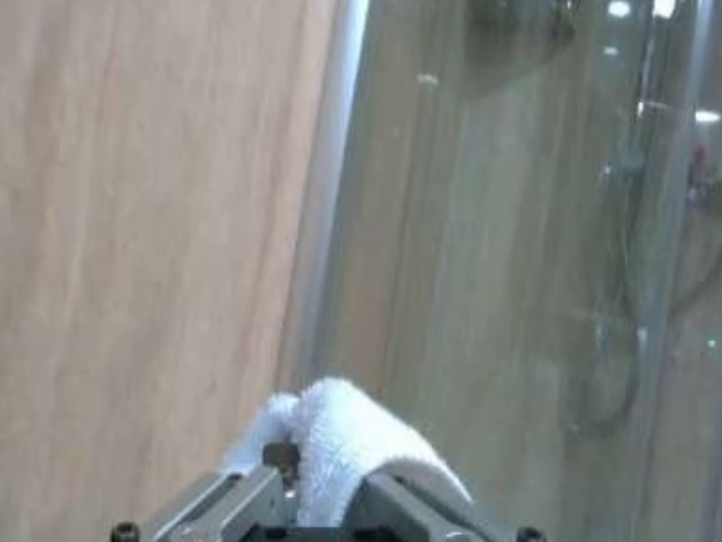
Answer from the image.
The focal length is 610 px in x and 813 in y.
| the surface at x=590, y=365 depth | 68.7 centimeters. |
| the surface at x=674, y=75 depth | 69.3 centimeters. |
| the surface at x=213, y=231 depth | 57.5 centimeters. |
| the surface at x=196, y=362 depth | 58.4 centimeters. |
